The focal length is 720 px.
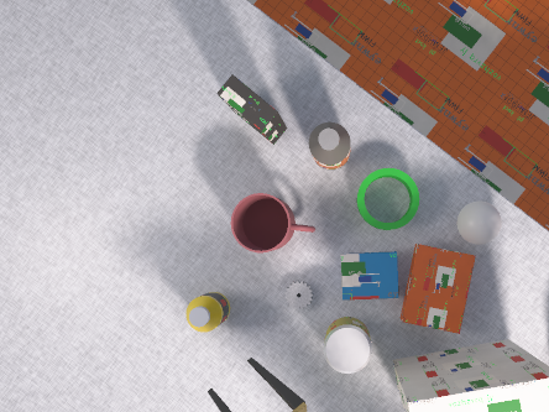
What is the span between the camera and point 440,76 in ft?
5.911

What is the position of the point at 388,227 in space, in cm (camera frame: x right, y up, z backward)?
(18.1, -3.3, -113.1)

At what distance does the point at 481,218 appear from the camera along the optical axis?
1.097 metres

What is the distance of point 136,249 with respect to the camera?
1.220 metres

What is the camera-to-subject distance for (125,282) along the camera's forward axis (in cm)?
122.0

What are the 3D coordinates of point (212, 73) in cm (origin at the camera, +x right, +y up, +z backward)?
(-10.4, 22.1, -121.7)

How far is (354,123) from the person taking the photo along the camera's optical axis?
3.905 feet

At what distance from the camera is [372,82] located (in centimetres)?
181.8

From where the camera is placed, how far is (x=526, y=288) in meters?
1.152

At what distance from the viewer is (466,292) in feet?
3.666
